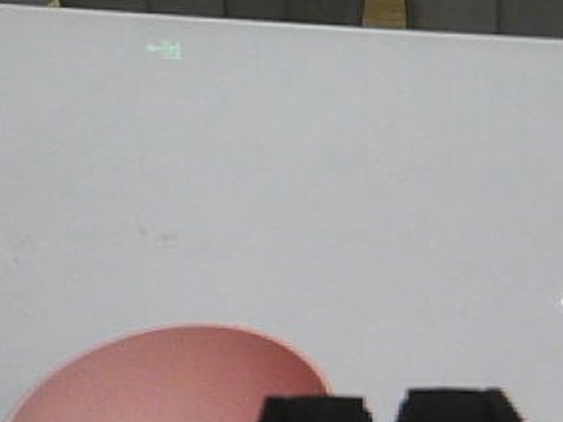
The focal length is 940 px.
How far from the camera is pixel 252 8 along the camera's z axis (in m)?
1.388

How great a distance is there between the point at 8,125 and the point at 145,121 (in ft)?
0.345

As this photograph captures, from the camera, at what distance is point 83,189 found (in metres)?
0.660

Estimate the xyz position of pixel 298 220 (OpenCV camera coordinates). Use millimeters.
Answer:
(11, 6, 612)

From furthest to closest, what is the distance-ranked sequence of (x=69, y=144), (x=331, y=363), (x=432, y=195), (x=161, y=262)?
(x=69, y=144) > (x=432, y=195) > (x=161, y=262) > (x=331, y=363)

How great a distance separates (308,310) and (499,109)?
294 millimetres

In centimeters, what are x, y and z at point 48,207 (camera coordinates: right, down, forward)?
(-15.4, -0.3, 64.2)

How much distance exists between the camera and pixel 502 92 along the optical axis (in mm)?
765

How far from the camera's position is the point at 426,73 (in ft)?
2.643

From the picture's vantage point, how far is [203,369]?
43.1 cm

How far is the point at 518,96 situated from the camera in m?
0.757

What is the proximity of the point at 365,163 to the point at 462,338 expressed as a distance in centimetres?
20.5

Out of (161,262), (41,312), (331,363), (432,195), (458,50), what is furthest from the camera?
(458,50)

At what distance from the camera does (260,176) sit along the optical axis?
2.176 feet

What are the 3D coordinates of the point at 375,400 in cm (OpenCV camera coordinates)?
(4.6, 9.4, 46.4)

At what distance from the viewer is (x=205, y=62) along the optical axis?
84.6cm

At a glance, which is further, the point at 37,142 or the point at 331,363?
the point at 37,142

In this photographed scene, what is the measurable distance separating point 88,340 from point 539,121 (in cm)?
39.0

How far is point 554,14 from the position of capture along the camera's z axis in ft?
4.035

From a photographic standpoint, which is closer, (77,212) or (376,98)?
(77,212)

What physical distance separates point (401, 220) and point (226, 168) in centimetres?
14.2

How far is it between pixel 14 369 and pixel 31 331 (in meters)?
0.032

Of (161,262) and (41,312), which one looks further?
(161,262)
